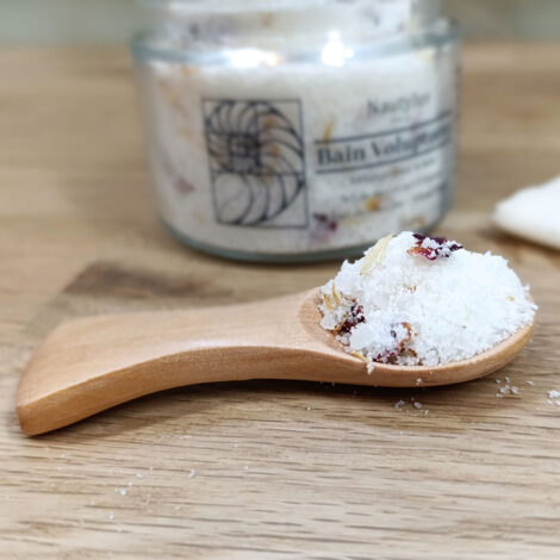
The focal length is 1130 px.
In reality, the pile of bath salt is 2.5 centimeters wide.
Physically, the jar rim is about 7.7 centimeters in length.
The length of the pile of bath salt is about 4.1 centimeters.
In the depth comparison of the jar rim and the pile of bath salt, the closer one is the pile of bath salt.
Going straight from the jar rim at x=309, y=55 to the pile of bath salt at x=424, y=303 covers 6.9 centimeters.
